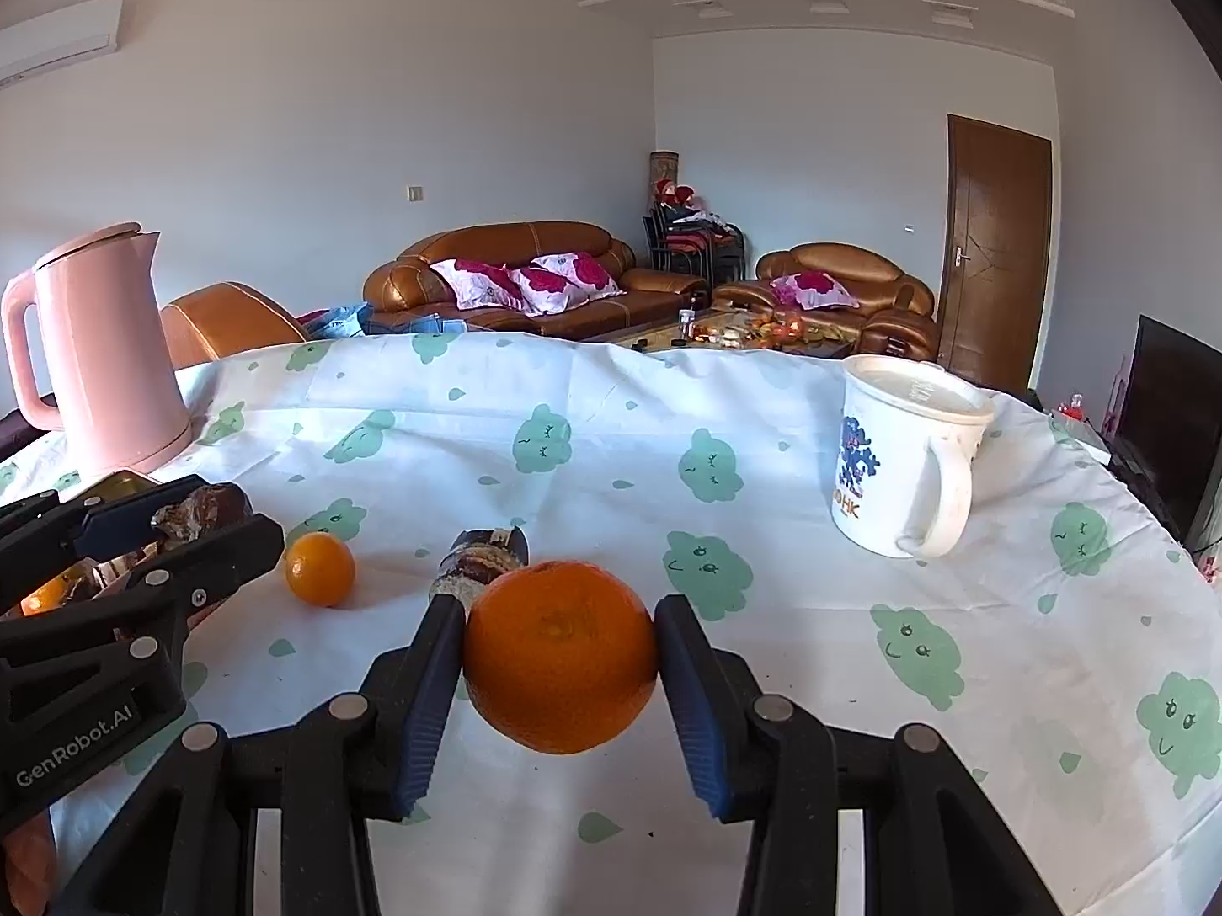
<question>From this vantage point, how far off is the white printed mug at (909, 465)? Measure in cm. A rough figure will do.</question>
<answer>Estimated at 22 centimetres.</answer>
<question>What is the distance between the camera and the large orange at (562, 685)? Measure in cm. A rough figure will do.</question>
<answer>Close to 10 centimetres.</answer>
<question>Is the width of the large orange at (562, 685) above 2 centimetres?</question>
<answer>yep</answer>
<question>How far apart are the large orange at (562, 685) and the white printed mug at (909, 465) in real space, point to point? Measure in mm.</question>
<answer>It comes to 223 millimetres.</answer>
